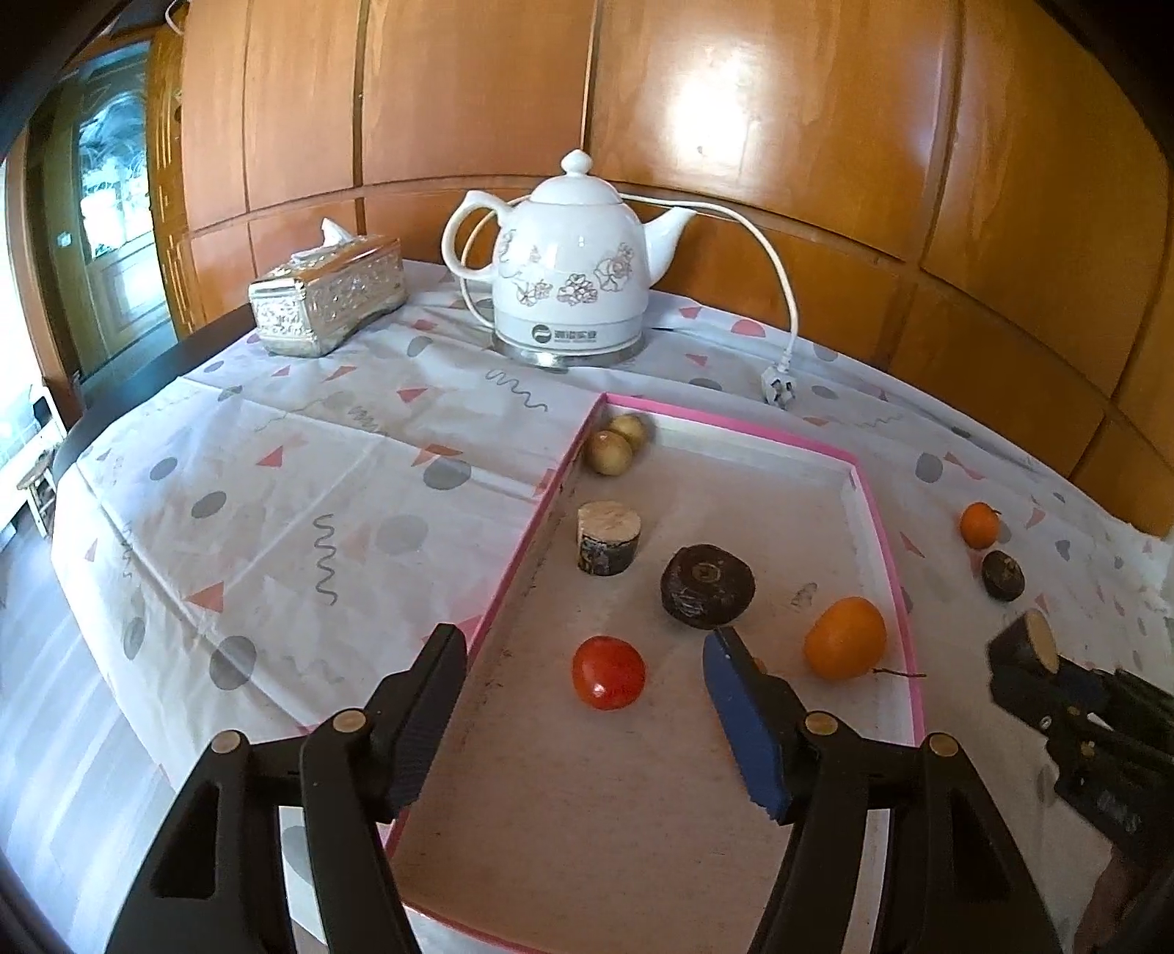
1. The red tomato at column 605, row 667 — how wide is it in reality, in inches?
1.1
2. I'm trying to tell which is farther from the camera, the orange fruit at column 845, row 641 or the crystal tissue box at column 323, row 293.
crystal tissue box
3. closer to camera: the dark round fruit at column 706, row 588 or the red tomato at column 605, row 667?
red tomato
4. If I'm looking through this camera, how far away is the white kettle at column 572, row 269, in inches?
13.0
